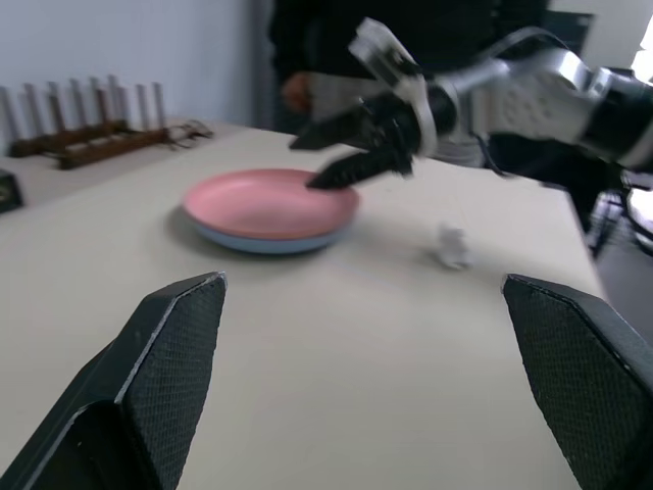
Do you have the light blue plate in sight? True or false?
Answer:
True
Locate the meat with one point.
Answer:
Not found
